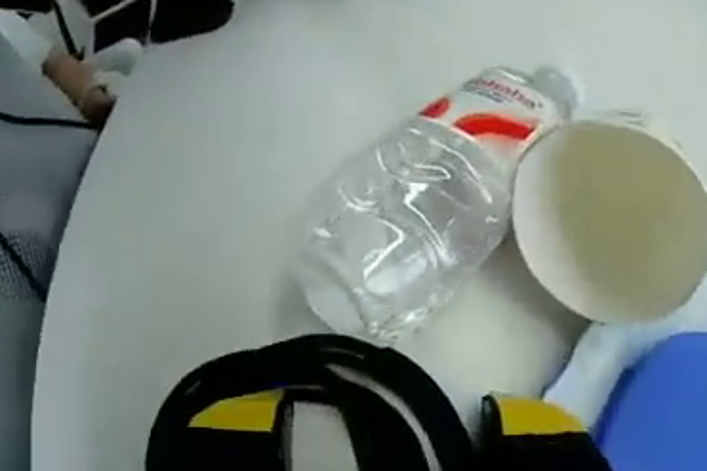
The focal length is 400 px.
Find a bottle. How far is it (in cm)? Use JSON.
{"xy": [412, 212], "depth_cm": 12.6}
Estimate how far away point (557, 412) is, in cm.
8.6
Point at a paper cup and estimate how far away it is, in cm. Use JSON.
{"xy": [616, 224], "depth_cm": 11.3}
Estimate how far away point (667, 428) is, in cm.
9.9
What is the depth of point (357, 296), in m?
0.119
